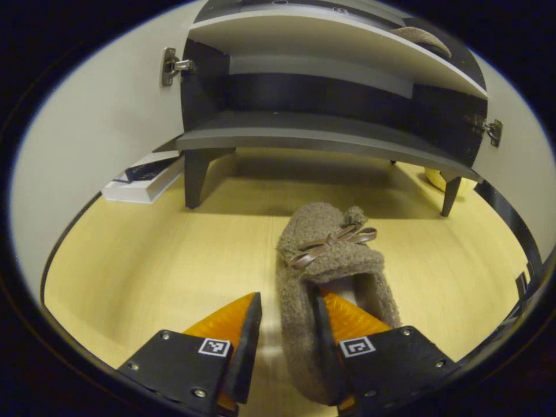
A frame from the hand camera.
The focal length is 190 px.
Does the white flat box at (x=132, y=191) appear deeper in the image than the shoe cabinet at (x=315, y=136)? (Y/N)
Y.
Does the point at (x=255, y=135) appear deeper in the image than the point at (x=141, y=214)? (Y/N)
N.
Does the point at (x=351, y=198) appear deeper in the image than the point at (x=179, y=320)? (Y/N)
Y.
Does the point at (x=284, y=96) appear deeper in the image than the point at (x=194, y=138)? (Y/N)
Y.
